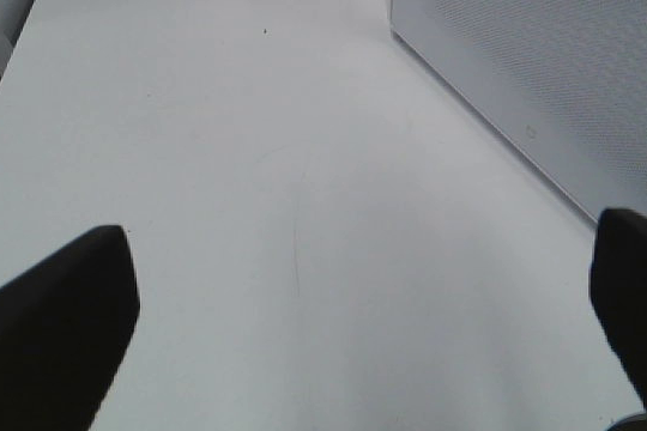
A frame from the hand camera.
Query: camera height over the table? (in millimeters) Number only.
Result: 361
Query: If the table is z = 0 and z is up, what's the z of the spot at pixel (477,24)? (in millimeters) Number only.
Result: 89
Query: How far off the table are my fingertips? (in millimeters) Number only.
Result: 248
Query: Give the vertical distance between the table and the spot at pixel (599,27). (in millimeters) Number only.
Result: 149
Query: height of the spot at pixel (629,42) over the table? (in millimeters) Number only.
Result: 153
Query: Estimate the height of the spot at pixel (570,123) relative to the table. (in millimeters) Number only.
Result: 75
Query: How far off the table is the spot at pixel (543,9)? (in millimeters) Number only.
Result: 136
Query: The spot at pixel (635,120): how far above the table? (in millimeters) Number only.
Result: 113
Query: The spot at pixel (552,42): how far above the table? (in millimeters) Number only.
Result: 120
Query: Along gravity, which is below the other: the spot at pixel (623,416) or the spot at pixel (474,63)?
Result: spot at pixel (623,416)
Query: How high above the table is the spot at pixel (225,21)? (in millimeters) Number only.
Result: 0
